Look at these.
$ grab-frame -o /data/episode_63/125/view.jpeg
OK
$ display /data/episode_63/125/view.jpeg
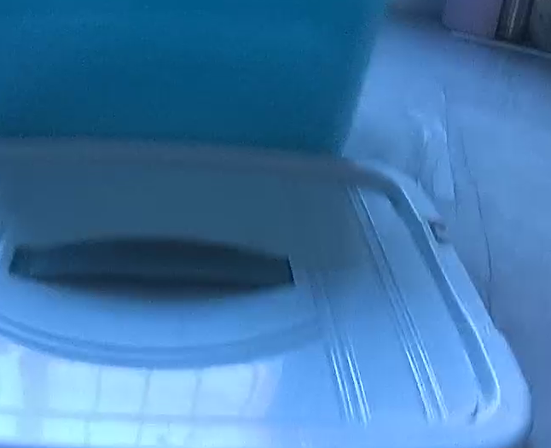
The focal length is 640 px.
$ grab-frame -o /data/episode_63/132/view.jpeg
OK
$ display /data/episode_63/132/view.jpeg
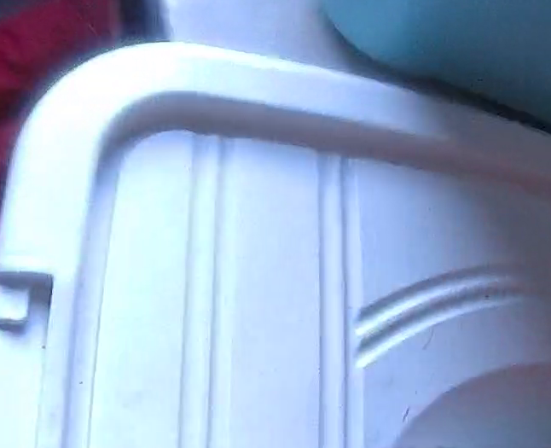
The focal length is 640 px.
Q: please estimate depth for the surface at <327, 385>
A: 6.0 inches
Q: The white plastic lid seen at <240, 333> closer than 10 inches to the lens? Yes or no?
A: yes
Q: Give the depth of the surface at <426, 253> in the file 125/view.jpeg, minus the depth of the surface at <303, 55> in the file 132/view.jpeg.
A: 4.9 inches
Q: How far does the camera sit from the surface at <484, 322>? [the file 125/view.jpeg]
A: 11.4 inches
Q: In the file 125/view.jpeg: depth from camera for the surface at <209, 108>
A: 14.9 inches
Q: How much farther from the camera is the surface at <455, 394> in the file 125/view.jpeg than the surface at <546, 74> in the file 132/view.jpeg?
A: 1.7 inches
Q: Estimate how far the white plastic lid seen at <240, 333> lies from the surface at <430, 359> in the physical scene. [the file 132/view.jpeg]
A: 2.1 inches
